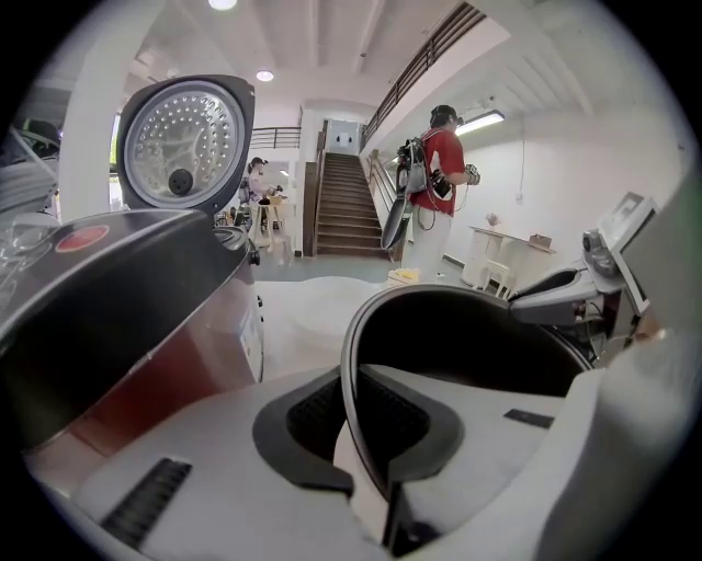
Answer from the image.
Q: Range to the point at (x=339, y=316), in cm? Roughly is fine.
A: approx. 35 cm
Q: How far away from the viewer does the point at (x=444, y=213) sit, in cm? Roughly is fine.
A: approx. 101 cm
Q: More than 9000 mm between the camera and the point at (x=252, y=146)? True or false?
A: false
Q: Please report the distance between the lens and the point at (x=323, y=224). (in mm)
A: approx. 2757 mm
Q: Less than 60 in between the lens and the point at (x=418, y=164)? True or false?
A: true
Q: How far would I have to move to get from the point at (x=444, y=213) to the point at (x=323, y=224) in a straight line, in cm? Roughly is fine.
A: approx. 215 cm
